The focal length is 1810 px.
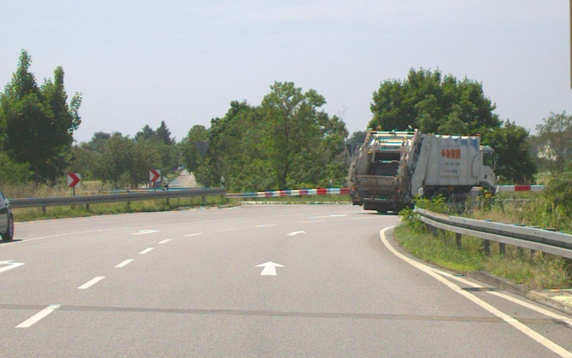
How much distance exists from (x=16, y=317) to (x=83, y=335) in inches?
90.5

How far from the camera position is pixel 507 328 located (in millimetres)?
17961

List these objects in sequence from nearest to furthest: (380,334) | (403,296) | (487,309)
(380,334), (487,309), (403,296)

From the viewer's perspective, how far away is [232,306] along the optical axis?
20264 millimetres

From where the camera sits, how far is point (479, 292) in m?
23.4

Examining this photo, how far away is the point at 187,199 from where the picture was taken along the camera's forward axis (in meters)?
76.7

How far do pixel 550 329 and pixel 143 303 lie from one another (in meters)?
4.99

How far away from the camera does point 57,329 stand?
17.1m

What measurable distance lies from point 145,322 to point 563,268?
25.3ft

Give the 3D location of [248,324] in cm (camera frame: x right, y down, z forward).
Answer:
(-37, 142, 1779)

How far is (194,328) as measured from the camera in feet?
57.1

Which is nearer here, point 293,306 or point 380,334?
point 380,334

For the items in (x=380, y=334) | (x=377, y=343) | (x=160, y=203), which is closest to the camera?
(x=377, y=343)

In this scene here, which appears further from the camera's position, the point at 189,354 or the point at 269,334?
the point at 269,334

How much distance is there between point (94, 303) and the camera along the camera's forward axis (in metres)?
20.3

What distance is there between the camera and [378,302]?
69.8 feet

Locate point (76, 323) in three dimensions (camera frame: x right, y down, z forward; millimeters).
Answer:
(-2065, 1414, 17853)

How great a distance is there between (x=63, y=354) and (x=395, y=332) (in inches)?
155

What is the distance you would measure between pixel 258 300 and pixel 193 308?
1.79m

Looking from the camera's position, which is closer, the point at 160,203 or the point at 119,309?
the point at 119,309

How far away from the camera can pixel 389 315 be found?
1922 centimetres

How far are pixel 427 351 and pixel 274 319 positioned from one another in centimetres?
347

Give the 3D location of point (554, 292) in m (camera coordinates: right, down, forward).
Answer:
(3.25, 1.37, 21.99)
